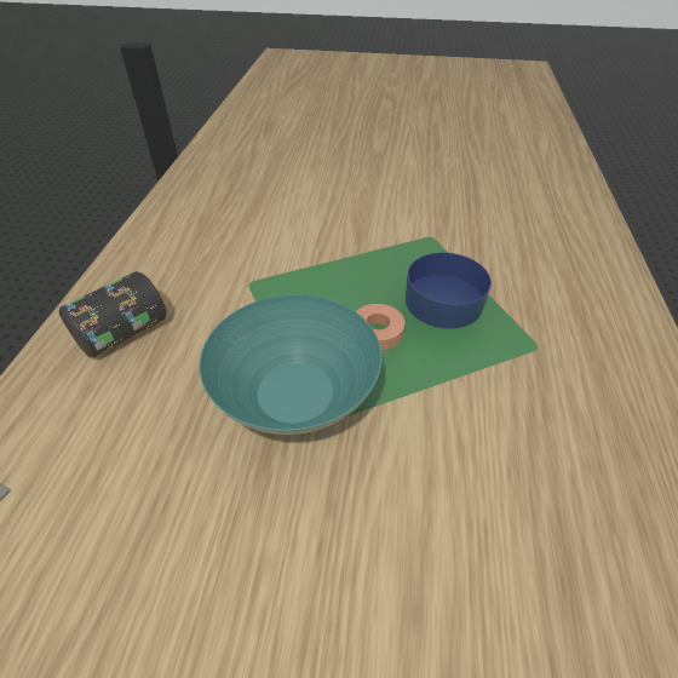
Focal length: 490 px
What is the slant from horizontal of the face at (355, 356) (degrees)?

50

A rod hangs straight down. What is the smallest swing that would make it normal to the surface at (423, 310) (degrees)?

88

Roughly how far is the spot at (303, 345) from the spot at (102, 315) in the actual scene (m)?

0.25

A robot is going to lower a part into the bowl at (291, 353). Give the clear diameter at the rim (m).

0.20

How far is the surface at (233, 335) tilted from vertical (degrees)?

33

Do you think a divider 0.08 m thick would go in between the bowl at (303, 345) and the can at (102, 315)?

Yep

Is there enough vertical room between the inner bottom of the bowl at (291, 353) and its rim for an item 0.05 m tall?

Yep

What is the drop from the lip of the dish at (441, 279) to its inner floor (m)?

0.04

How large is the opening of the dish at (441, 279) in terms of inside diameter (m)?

0.11

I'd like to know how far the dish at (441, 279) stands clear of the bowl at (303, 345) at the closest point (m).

0.11

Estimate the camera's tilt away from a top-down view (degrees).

44

